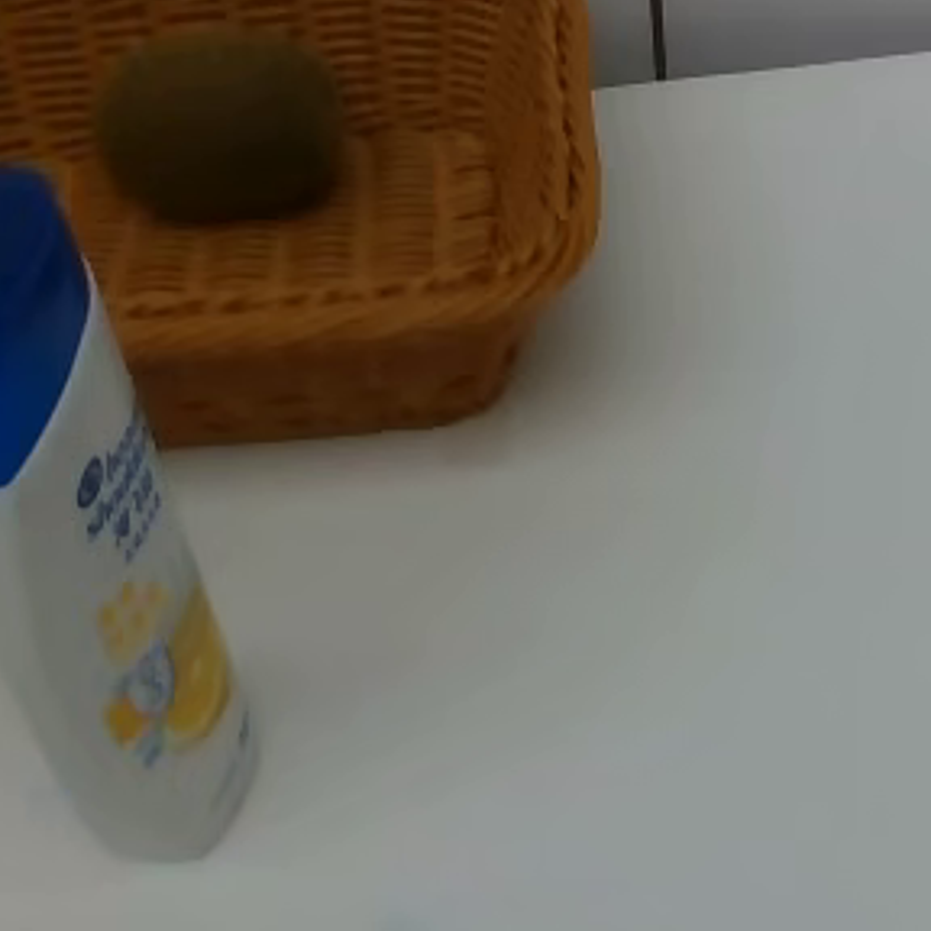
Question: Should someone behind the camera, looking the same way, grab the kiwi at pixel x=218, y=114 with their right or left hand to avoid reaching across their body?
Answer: left

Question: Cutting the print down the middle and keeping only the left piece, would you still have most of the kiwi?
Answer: yes

